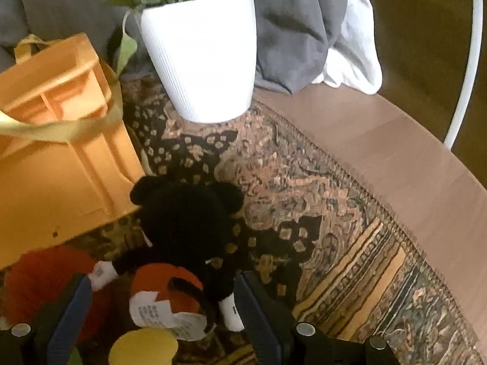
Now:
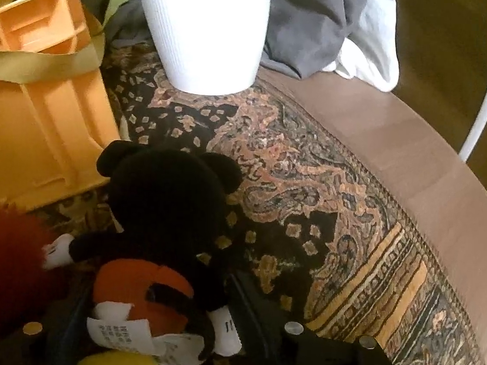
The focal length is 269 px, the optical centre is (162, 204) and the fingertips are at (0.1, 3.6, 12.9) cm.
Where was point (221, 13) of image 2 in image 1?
[214, 54]
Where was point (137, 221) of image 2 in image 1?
[166, 242]
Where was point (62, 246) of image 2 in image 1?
[107, 268]
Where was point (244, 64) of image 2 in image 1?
[240, 91]
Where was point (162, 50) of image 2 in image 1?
[168, 88]
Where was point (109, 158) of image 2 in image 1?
[139, 191]
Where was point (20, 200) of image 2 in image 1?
[67, 229]
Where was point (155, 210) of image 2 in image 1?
[178, 231]
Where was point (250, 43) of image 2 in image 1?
[242, 72]
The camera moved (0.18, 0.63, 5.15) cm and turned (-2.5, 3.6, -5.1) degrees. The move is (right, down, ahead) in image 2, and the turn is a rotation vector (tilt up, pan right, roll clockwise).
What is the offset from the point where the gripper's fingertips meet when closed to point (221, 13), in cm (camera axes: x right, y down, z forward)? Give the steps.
Match in image 1: (214, 54)
Lens distortion: too large to triangulate
Depth by eye ~ 18.8 cm
Right of the camera ~ 5.1 cm
Down from the camera ~ -16.7 cm
Offset = (right, down, depth) - fingertips = (5.1, -16.7, 18.8) - (0.1, 3.6, 12.9) = (5.0, -20.3, 5.9) cm
Between the fingers? no
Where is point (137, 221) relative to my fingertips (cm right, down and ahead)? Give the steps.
Match in image 1: (166, 242)
Lens distortion: too large to triangulate
Depth by eye ~ 12.2 cm
Right of the camera = (x - centre x) * depth / focal length = (137 - 162) * 12.2 / 269 = -1.1 cm
Down from the camera = (y - centre y) * depth / focal length = (221 - 204) * 12.2 / 269 = 0.8 cm
Offset = (right, down, depth) - fingertips = (-1.1, 0.8, 12.2) - (0.1, 3.6, 12.9) = (-1.2, -2.8, -0.7) cm
Between the fingers? no
